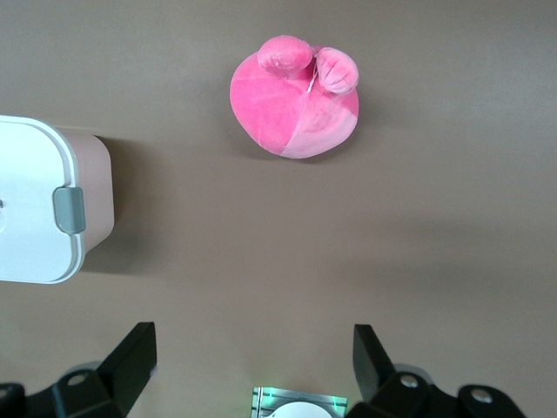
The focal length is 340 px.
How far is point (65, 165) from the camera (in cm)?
44.3
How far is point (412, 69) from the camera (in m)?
0.525
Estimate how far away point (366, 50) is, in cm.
52.3
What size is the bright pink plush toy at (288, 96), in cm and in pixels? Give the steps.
Real size ≈ 18.1 cm
Edge pixels: (232, 80), (357, 117)
Size in pixels = √((357 - 232)² + (117 - 80)²) = 130 px
